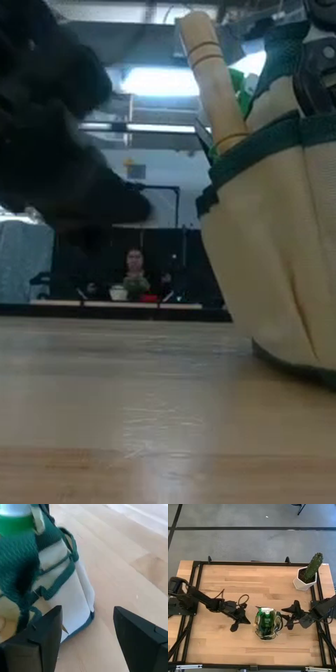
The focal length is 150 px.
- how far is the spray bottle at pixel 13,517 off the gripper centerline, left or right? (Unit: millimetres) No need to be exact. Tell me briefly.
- 59mm to the left, more or less.
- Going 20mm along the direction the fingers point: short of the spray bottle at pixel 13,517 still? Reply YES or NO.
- YES.
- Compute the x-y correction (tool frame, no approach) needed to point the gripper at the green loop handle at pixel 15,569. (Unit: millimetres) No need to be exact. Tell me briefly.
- Shift 40mm to the left and 38mm up.
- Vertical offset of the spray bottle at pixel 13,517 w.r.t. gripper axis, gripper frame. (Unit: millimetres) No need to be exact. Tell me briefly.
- 65mm up in the wrist view.
